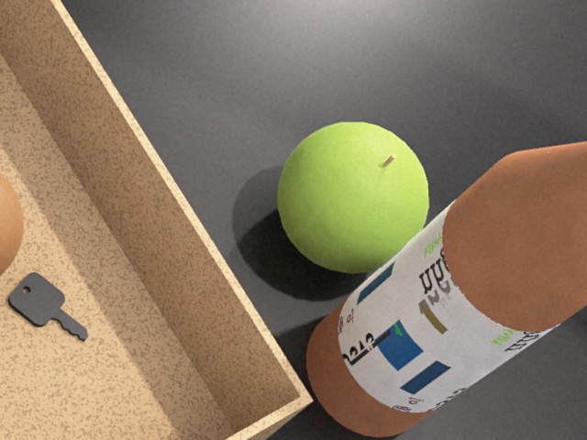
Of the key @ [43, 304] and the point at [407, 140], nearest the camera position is the key @ [43, 304].
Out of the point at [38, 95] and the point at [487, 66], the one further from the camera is the point at [487, 66].
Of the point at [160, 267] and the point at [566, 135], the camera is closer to the point at [160, 267].
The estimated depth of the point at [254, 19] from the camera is 0.903 m.
